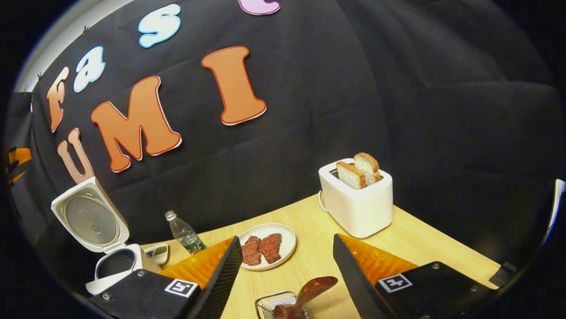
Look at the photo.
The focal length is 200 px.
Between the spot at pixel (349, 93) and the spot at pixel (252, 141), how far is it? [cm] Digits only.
42.1

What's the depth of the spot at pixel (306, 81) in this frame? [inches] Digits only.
24.5

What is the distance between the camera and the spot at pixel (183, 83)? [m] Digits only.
0.532

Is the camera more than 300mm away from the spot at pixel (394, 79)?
Yes

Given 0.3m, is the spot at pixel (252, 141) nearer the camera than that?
No

